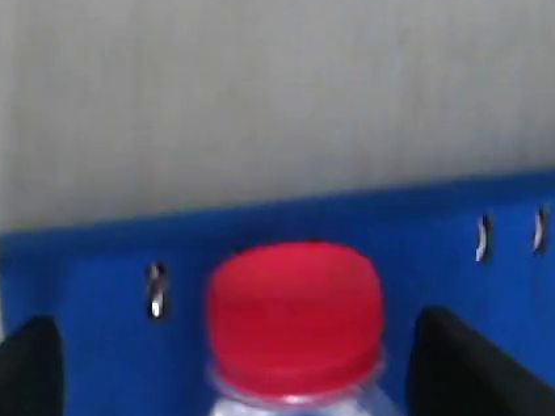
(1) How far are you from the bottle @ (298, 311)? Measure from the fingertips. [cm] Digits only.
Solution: 1.4
